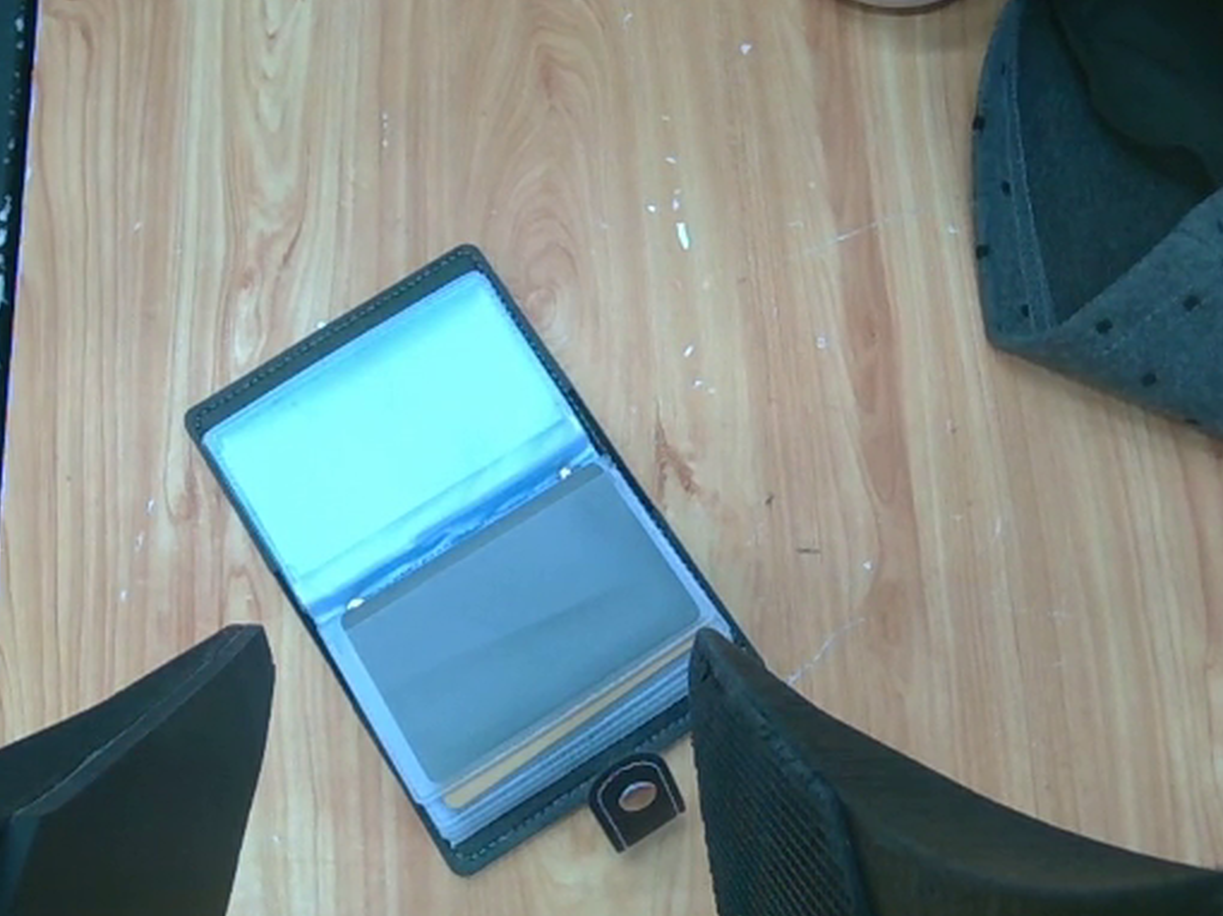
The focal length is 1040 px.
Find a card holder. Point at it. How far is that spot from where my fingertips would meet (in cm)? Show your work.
Where the fingertips would meet: at (467, 655), depth ≈ 14.9 cm
Card holder: at (492, 583), depth ≈ 28.5 cm
Forward = object depth − fingertip depth = 28.5 − 14.9 = 13.6 cm
Right of the fingertips ≈ 0.2 cm
Down from the fingertips ≈ -0.2 cm
Straight-line distance = √(forward² + right² + down²) = √(13.6² + 0.2² + (-0.2)²) = 13.6 cm
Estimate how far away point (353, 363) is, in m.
0.30
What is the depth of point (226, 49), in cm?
34.0
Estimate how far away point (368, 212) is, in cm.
32.6
